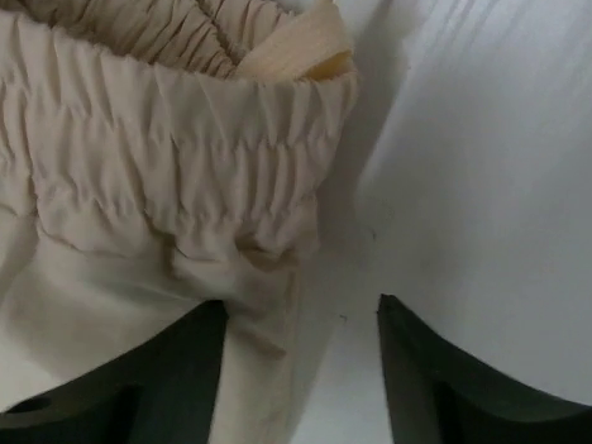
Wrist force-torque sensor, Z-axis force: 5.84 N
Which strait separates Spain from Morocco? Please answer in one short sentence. The Strait of Gibraltar separates Spain from Morocco.
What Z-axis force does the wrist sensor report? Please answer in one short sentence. The wrist sensor reports a Z-axis force of 5.84 N.
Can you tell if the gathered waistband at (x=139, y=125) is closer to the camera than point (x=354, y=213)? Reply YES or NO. YES.
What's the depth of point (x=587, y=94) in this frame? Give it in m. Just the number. 0.112
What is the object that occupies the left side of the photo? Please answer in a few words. A beige elasticated garment.
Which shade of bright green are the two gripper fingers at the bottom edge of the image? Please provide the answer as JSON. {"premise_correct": false, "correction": "The two gripper fingers are black, not bright green."}
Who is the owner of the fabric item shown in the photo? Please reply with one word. Unknown
